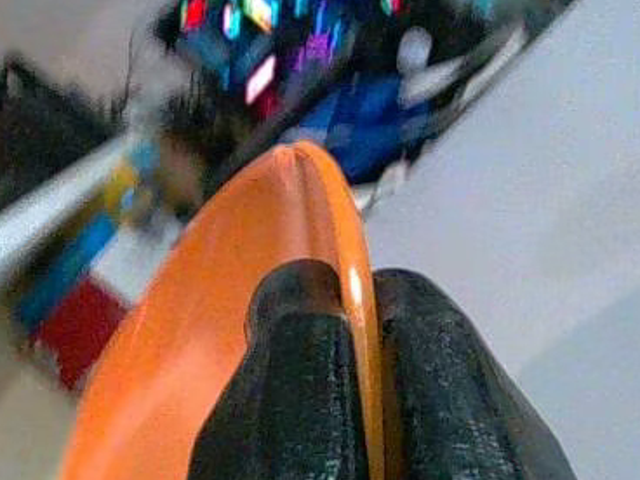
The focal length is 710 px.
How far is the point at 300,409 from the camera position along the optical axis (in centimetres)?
6.3

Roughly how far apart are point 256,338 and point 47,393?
903 millimetres

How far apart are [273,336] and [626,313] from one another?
312 millimetres

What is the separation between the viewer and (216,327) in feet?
0.679

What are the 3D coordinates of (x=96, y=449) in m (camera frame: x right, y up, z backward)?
(-0.076, -0.071, -0.237)

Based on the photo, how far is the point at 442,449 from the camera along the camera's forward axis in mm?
62

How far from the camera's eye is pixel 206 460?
64 mm

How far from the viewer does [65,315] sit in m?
0.907

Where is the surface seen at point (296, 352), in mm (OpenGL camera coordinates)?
(-2, -11, -68)

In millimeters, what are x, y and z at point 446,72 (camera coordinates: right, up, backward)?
(177, 236, -1000)

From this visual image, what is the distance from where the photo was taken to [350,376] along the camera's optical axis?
0.068 meters

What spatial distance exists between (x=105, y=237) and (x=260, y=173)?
2.737 feet

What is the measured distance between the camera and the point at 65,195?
943mm

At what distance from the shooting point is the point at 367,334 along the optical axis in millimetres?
76

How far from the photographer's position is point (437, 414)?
6.4 centimetres

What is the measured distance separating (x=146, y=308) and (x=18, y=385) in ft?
2.391
